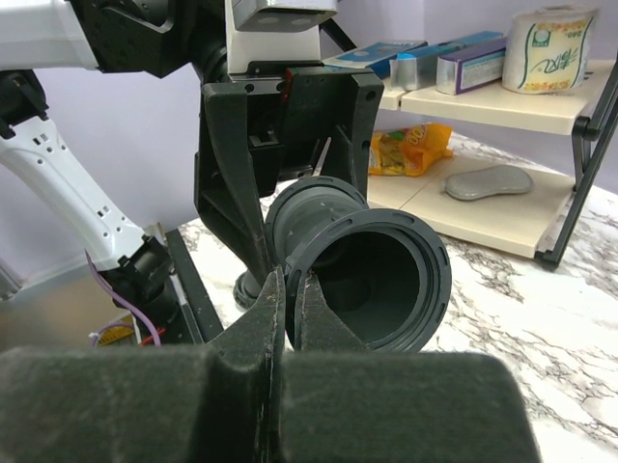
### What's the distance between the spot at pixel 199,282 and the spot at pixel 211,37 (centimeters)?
47.9 centimeters

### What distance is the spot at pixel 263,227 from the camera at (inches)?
8.9 inches

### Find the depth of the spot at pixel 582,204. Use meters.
0.546 meters

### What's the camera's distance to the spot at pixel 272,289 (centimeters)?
12.5 centimeters

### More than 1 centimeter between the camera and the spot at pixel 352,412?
yes

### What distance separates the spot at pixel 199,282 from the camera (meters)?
0.671 meters

